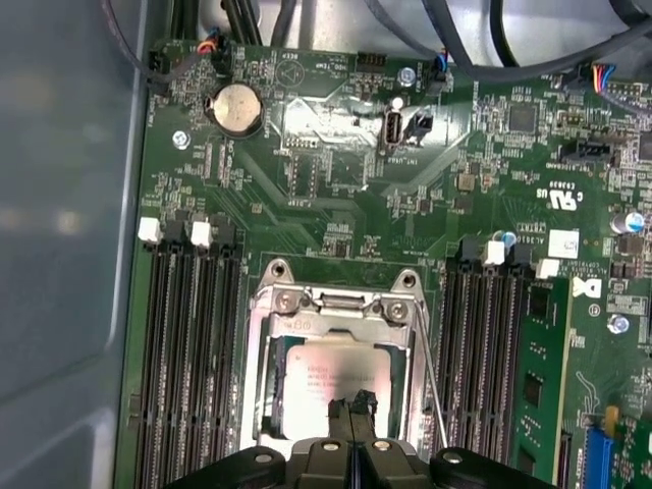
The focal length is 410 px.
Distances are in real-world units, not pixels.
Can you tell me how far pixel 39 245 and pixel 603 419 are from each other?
0.747 feet

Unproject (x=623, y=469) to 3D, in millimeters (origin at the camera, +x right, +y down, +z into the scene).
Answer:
(118, 86, 158)

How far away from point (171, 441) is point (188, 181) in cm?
11.2

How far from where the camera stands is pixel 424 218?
175mm

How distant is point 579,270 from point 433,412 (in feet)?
0.292

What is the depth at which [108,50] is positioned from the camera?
0.147 m

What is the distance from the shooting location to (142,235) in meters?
0.156

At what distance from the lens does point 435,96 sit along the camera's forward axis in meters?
0.176

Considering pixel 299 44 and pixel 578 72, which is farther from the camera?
pixel 299 44

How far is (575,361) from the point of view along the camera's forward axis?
17.5cm

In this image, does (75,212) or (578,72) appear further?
(578,72)

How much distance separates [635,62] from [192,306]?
0.760 feet

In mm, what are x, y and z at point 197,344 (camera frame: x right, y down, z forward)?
(-54, 40, 171)

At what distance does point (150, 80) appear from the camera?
165 mm

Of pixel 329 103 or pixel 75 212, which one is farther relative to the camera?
pixel 329 103

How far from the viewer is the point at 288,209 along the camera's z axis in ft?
0.573

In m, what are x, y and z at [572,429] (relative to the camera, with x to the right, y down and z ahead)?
(0.109, 0.079, 0.175)

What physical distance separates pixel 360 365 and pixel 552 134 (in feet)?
0.428

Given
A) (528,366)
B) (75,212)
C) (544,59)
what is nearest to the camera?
(75,212)

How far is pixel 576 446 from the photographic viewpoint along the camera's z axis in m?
0.175

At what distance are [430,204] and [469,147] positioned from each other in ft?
0.100

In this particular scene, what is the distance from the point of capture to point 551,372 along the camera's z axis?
14.8 centimetres

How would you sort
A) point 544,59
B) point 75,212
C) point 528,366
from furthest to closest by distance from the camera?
point 544,59 > point 528,366 > point 75,212
